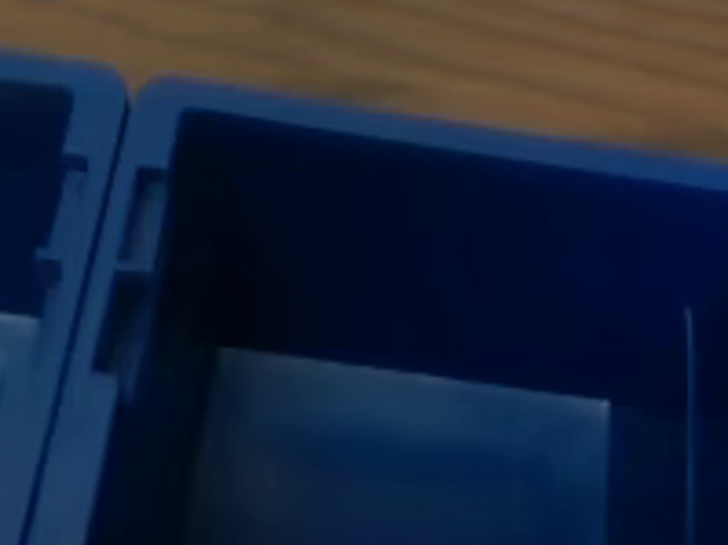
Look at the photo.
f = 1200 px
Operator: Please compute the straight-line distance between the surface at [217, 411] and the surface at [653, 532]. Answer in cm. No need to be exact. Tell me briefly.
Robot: Looks like 8 cm.
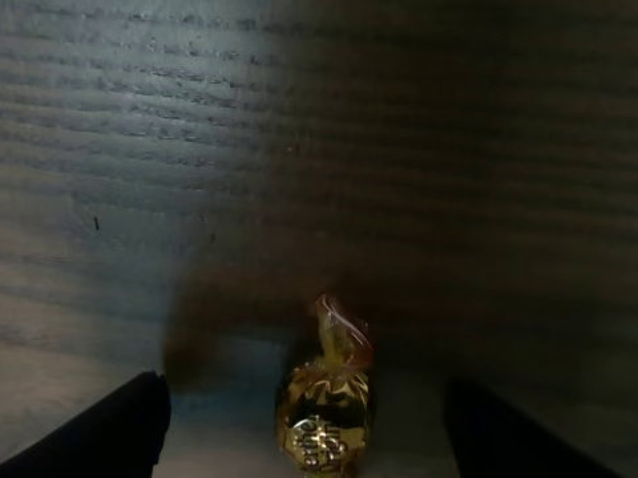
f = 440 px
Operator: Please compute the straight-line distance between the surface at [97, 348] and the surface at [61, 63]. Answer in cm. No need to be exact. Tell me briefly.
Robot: Looks like 6 cm.
